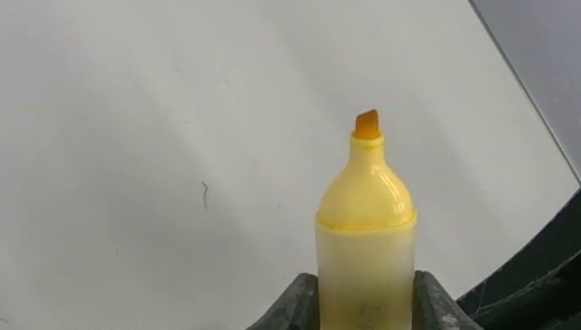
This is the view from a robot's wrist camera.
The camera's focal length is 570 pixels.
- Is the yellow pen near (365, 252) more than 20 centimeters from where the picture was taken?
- No.
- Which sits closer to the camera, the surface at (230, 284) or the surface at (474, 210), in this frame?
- The surface at (230, 284).
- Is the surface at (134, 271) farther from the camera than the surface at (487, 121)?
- No.
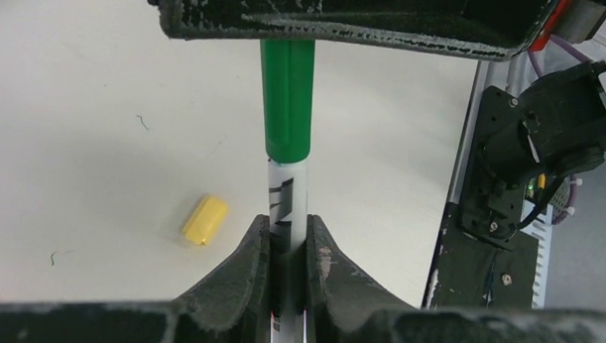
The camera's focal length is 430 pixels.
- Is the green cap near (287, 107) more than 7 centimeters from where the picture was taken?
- Yes.
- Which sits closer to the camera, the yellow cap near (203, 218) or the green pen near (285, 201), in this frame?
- The green pen.
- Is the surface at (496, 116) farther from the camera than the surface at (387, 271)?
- Yes.
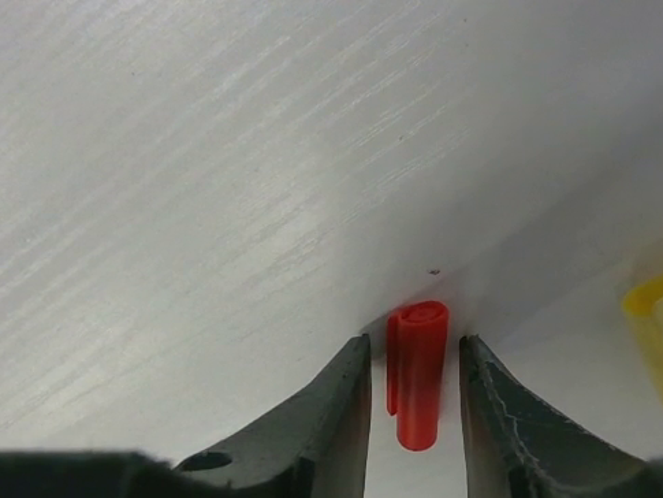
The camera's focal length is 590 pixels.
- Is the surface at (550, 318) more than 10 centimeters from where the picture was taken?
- Yes.
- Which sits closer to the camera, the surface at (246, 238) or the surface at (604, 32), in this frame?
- The surface at (604, 32).
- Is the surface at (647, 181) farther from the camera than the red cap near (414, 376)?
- No.
